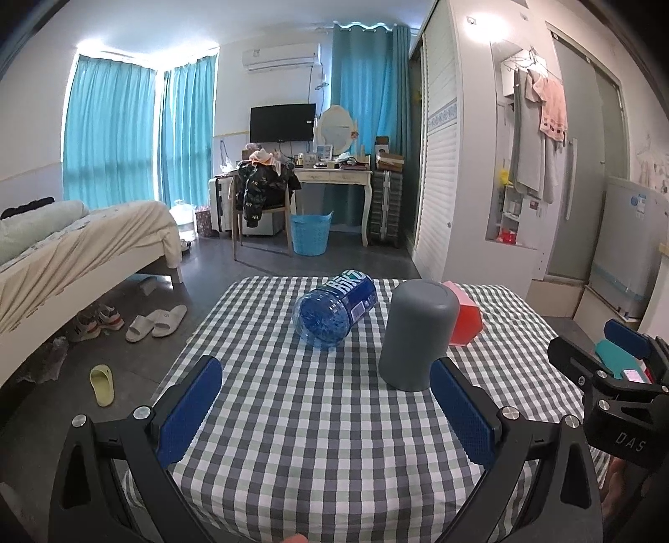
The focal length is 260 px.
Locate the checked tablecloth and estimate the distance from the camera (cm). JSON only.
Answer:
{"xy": [314, 418], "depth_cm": 21.6}

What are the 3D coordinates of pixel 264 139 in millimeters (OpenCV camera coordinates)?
(-663, -1610, 2429)

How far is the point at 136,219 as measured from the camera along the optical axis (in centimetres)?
111.5

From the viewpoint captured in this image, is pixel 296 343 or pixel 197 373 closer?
pixel 197 373

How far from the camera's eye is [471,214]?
3.561ft

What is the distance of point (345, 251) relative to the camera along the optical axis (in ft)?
7.335

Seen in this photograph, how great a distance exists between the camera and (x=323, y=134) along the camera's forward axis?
2306mm

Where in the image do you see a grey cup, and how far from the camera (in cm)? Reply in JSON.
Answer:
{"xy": [414, 334], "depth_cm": 22.2}

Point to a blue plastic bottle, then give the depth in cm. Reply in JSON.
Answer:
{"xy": [335, 308], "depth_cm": 28.7}

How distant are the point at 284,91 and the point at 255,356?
295.3 centimetres

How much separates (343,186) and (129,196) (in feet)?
8.733

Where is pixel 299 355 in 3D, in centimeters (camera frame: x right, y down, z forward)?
(-3.0, 8.2, 29.7)

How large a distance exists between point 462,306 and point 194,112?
3686 millimetres

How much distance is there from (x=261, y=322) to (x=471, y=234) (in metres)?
1.172

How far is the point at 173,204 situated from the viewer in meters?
3.014

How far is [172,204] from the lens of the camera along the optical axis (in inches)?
118.94

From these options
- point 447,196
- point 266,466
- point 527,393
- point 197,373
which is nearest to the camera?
point 197,373

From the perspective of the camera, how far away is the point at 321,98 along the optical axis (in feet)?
7.207

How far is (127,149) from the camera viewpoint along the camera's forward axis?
2137mm

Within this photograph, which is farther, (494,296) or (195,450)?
(494,296)
